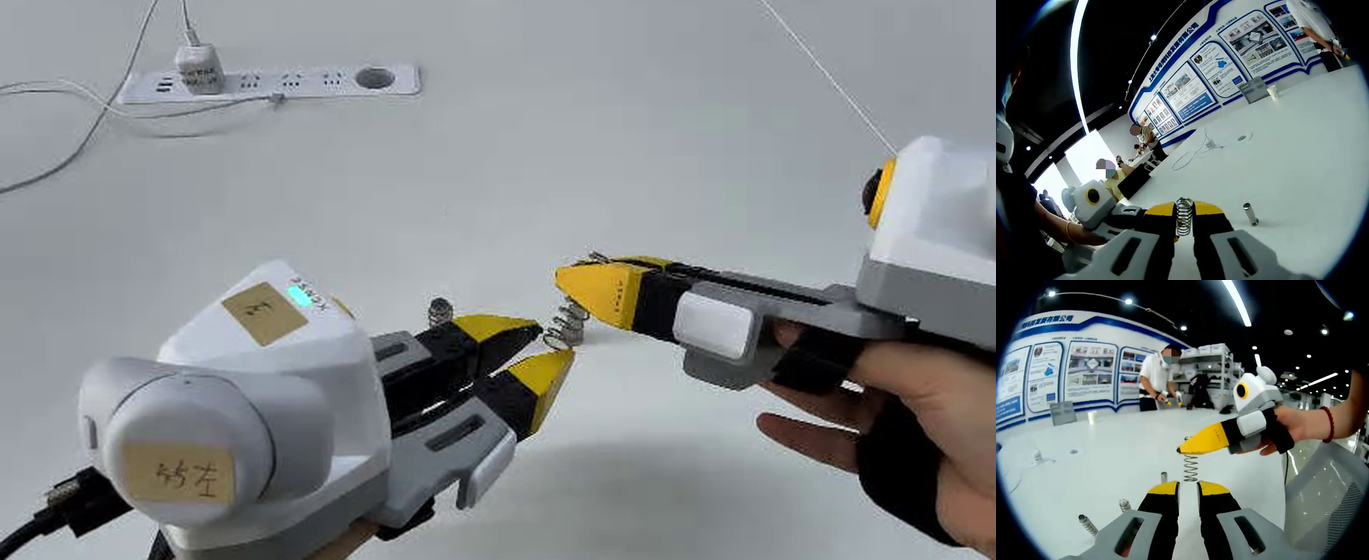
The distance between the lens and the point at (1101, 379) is 5.5 feet.
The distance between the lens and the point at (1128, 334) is 5.8 feet.
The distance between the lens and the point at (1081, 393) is 4.7 feet.
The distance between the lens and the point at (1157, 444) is 1.5 feet.
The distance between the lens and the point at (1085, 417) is 5.2 feet.
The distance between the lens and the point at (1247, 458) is 1.2 feet.
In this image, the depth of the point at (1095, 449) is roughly 1.2 feet.
